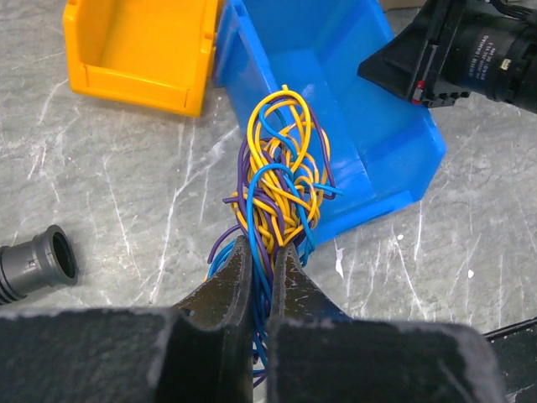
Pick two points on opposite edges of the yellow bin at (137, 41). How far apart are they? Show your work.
Physical span ≈ 12.3 cm
Edge pixels: (67, 58), (212, 58)
Apparent span = 212 - 67 = 145 px
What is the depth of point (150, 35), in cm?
39.1
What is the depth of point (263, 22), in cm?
38.0
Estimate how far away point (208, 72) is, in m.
0.36
